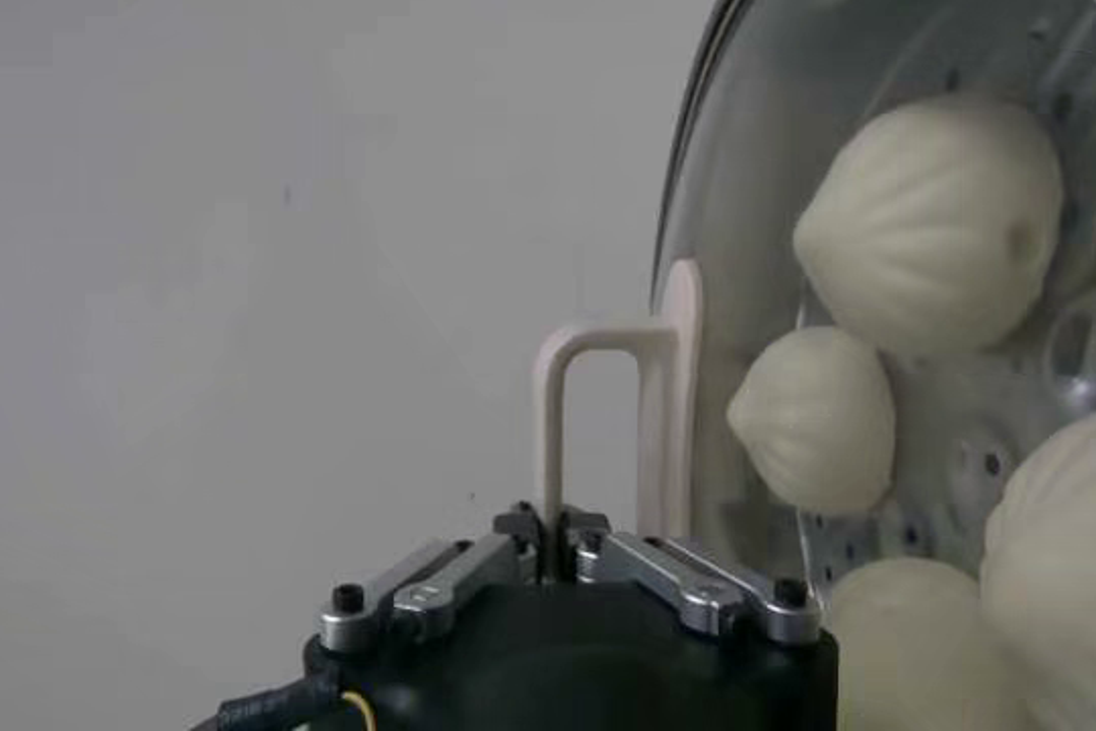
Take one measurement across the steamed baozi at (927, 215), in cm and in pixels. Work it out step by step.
Real size ~ 6.3 cm
Edges: (835, 160), (1044, 286)
Size in pixels = sqrt((1044 - 835)**2 + (286 - 160)**2) = 244 px
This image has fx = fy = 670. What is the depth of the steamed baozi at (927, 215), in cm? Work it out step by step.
Depth = focal length * real size / size in pixels = 670 * 6.3 / 244 = 17.3 cm
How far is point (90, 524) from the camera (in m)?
0.510
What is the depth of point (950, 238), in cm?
16.5
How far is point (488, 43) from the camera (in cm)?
47.9
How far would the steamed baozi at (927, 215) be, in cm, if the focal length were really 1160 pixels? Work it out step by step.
Depth = focal length * real size / size in pixels = 1160 * 6.3 / 244 = 30.0 cm
